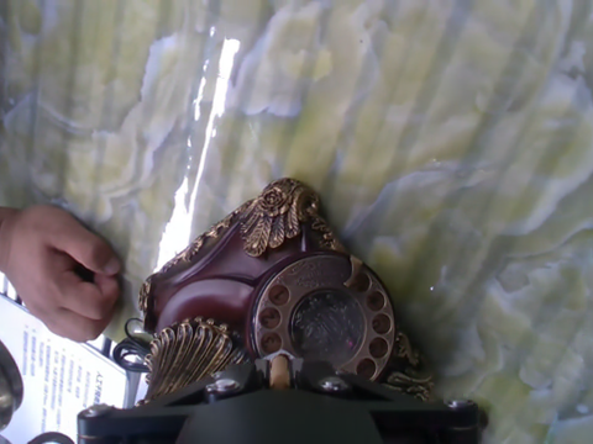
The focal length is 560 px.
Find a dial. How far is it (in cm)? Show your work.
Location: (325, 323)
Edge pixels: (292, 319), (363, 332)
Apparent size = √((363 − 292)² + (332 − 319)²) = 72 px
Actual size ≈ 4.2 cm
Depth = focal length × actual size ÷ apparent size = 560 × 4.2 ÷ 72 = 32.7 cm
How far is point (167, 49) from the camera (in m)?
0.405
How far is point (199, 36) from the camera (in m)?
0.390
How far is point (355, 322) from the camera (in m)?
0.316
